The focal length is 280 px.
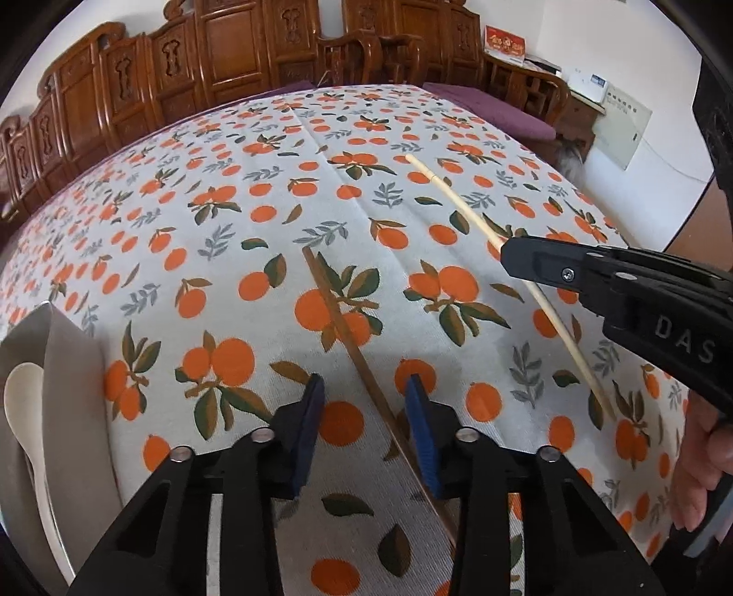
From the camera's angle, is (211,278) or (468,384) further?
(211,278)

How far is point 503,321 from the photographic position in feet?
0.50

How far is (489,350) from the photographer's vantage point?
0.469 ft

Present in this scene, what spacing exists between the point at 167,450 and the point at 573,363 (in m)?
0.24

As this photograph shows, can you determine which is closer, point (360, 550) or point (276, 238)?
point (360, 550)

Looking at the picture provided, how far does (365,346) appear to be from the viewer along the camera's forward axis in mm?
142

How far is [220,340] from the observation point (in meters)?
0.14

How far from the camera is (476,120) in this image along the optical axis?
1.174 feet

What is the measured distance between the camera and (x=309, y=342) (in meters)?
0.14

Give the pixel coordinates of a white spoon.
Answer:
(23,394)

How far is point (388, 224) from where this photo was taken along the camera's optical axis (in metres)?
0.19

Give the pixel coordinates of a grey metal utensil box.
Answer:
[68, 366]

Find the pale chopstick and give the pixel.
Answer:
(473, 215)

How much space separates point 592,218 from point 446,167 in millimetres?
182

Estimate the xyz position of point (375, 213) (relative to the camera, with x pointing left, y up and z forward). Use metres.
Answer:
(-0.007, 0.073, 0.199)

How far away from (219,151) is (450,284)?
307 mm

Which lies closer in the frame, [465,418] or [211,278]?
[465,418]

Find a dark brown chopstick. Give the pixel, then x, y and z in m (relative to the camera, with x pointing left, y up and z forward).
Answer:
(347,339), at (0.009, -0.014, 0.144)

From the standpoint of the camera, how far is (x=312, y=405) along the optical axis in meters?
0.10

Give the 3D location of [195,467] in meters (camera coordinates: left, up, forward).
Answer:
(0.049, -0.045, 0.061)

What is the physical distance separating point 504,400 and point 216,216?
239 millimetres
